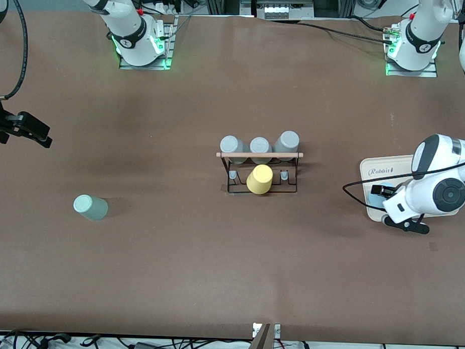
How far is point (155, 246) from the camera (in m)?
1.05
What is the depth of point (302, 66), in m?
1.26
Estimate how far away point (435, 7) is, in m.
1.00
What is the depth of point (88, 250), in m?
1.04
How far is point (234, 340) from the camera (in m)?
0.96
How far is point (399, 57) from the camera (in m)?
1.24
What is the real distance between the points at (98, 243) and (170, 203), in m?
0.25
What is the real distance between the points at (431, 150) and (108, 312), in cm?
98.9
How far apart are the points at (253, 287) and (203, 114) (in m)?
0.64
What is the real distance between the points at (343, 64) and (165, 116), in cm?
70.9
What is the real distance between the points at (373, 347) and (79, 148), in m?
1.17
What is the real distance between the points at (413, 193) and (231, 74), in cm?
83.2
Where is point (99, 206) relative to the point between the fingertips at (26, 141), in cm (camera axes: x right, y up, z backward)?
-4.9, -16.4, -37.7
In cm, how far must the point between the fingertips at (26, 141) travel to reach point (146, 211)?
45.5
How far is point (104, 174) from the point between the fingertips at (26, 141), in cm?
45.8
